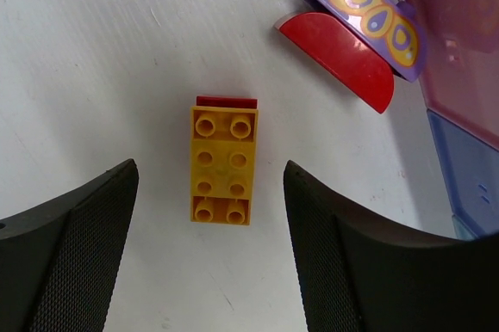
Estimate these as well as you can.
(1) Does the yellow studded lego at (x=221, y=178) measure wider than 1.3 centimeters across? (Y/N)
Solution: Y.
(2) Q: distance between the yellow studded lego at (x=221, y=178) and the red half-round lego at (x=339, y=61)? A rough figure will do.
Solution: Somewhere around 8 centimeters.
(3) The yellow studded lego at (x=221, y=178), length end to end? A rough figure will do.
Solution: I'd put the yellow studded lego at (x=221, y=178) at 7 centimeters.
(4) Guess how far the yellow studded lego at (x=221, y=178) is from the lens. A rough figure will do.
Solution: 17 centimeters or so.
